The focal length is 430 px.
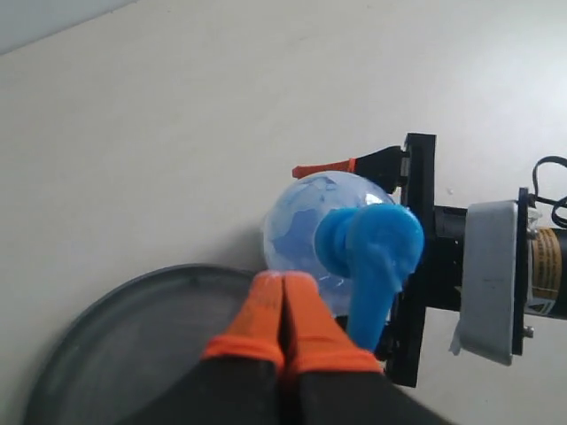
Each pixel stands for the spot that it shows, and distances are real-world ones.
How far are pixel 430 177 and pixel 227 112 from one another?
25.3 centimetres

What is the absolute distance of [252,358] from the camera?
3.02 inches

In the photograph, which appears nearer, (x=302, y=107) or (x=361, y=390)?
(x=361, y=390)

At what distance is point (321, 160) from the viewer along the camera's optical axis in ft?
1.548

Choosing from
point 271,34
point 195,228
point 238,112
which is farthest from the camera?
point 271,34

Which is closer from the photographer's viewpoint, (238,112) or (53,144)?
(53,144)

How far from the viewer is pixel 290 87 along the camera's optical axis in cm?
50.2

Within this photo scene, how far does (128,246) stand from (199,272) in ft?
0.234

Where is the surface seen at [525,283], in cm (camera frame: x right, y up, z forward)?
(12.0, -4.5, 21.6)

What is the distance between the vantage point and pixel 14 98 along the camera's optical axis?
44.2 centimetres

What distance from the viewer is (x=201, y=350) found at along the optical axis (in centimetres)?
37.8

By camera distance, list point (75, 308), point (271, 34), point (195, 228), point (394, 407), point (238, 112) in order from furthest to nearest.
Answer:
point (271, 34) → point (238, 112) → point (195, 228) → point (75, 308) → point (394, 407)

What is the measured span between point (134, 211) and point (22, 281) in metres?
0.108

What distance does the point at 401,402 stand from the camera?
6.6cm

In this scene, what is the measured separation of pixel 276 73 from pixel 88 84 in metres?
0.204

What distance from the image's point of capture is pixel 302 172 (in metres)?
0.316

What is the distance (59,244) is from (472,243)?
1.126 feet

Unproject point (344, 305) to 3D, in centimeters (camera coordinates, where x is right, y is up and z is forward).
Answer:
(3.5, -6.3, 24.6)

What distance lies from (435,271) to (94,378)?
279mm

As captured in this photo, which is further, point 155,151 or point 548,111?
point 548,111

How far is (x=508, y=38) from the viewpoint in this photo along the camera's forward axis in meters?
0.592

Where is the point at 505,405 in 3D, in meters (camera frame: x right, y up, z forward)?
(0.204, -0.195, 0.403)

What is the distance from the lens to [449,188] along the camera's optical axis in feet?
1.590
